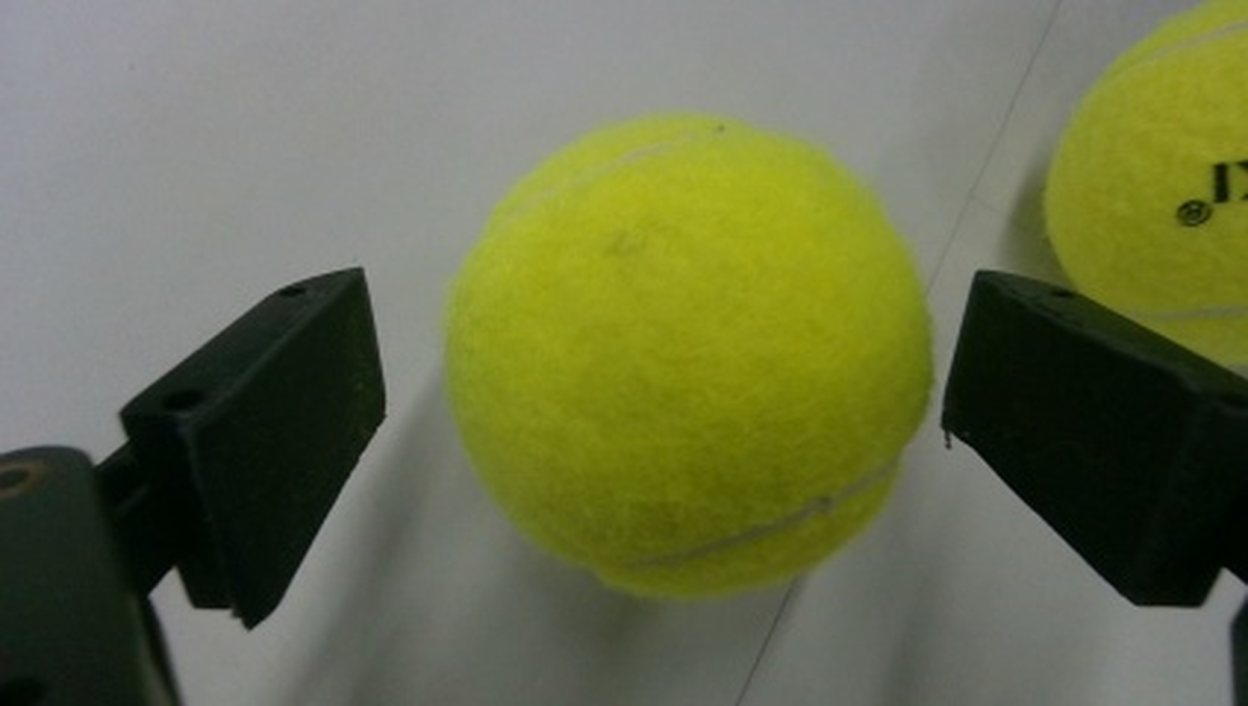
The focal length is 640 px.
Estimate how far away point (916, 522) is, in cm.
12.5
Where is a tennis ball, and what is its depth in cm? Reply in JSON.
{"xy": [690, 360], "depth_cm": 6.2}
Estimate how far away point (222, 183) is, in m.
0.126
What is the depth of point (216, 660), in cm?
10.4
